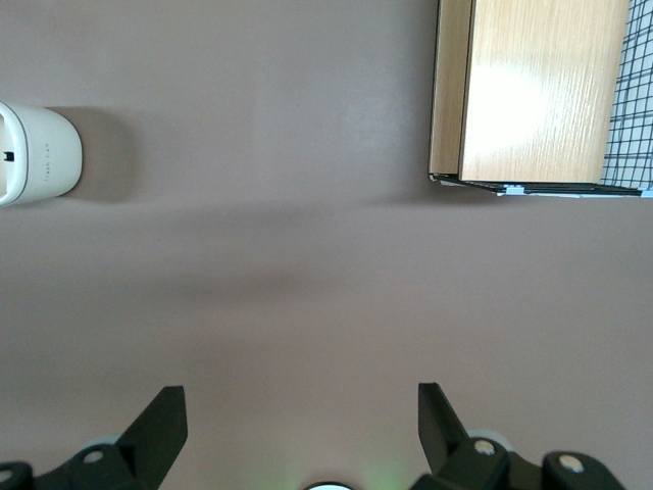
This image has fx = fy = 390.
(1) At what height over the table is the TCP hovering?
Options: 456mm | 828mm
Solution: 456mm
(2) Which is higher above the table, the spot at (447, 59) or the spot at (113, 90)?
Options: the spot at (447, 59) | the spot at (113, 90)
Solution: the spot at (447, 59)
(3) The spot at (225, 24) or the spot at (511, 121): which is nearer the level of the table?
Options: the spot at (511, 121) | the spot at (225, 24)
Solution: the spot at (225, 24)
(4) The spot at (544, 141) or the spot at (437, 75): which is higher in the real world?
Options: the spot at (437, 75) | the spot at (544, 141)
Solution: the spot at (544, 141)
